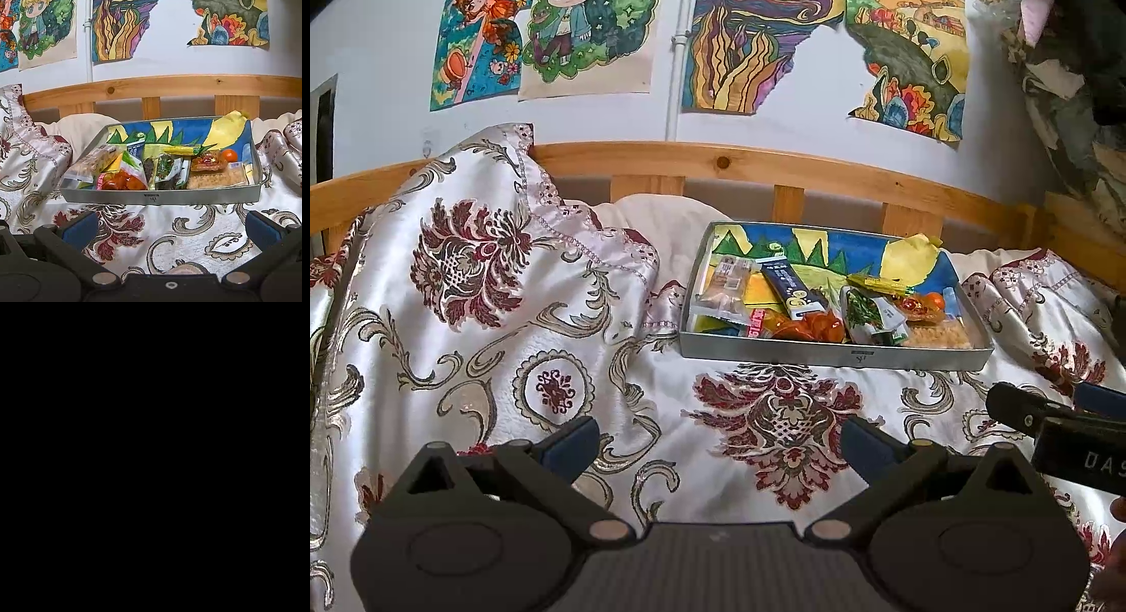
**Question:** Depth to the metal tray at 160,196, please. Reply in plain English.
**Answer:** It's about 34.5 cm away.

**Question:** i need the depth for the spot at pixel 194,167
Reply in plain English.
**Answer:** 37.5 cm.

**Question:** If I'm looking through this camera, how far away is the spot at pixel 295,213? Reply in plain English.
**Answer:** Maybe 23.5 cm.

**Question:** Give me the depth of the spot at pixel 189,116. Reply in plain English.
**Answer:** It's roughly 59.4 cm from the lens.

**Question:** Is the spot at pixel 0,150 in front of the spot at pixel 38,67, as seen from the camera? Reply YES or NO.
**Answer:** YES

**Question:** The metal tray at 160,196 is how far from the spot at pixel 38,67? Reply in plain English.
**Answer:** Approximately 64.3 cm.

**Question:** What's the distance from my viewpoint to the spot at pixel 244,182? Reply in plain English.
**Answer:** Close to 32.4 cm.

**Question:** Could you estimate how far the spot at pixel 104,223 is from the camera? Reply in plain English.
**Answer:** Maybe 32.3 cm.

